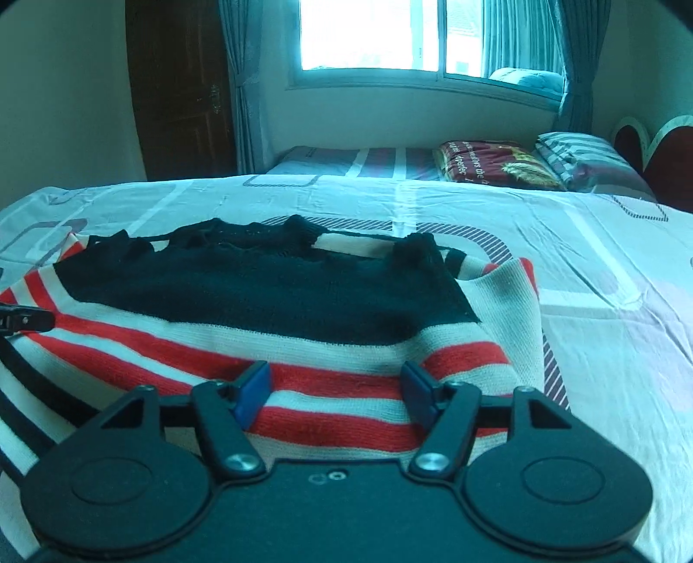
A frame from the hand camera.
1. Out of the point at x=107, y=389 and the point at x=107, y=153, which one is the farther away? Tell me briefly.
The point at x=107, y=153 is the more distant one.
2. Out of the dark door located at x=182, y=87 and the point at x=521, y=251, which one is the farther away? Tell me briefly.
The dark door located at x=182, y=87 is the more distant one.
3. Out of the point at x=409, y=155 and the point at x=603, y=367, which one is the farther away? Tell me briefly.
The point at x=409, y=155 is the more distant one.
